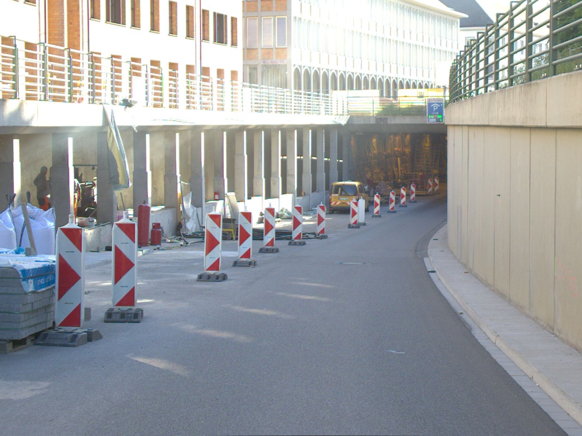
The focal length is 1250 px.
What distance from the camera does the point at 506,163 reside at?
59.9ft

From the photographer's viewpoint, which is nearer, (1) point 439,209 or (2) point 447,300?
(2) point 447,300

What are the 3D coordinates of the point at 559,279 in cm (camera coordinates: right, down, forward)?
(280, 64, 1299)

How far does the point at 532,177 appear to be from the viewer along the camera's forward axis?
15.3 m

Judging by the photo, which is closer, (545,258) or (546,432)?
(546,432)

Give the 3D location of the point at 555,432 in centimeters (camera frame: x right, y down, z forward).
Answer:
(173, 140, 815)

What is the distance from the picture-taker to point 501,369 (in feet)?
36.5

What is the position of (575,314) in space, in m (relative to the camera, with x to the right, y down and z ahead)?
(2.73, 0.92, 11.95)

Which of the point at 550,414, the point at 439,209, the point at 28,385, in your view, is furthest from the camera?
the point at 439,209

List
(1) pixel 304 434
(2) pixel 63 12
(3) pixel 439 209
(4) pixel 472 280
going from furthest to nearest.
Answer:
(3) pixel 439 209 > (2) pixel 63 12 > (4) pixel 472 280 > (1) pixel 304 434

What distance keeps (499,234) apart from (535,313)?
4562 millimetres

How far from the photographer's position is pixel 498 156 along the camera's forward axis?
19929mm

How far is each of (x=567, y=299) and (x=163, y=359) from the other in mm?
4091

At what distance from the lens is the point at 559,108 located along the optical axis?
488 inches

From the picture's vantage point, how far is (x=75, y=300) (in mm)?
12691

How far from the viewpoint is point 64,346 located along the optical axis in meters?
12.4

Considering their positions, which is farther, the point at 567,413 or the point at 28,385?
the point at 28,385

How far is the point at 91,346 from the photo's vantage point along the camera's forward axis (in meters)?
12.6

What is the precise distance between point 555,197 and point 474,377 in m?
3.33

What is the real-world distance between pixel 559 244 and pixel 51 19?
48.0 m

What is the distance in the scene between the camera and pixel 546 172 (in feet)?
46.3

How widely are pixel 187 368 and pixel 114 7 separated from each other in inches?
2259

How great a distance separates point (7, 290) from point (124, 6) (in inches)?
2319
